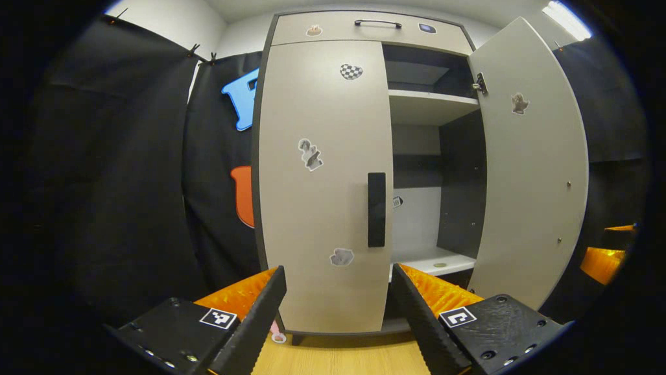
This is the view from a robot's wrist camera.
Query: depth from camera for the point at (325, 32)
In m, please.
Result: Around 0.330 metres.
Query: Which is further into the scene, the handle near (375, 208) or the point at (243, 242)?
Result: The point at (243, 242).
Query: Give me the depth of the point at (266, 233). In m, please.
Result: Around 0.382 metres.
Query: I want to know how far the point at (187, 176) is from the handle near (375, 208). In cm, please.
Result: Around 86.4 centimetres.
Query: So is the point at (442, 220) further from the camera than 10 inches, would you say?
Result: Yep.
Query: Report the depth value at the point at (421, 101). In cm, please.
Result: Around 37.2 centimetres.
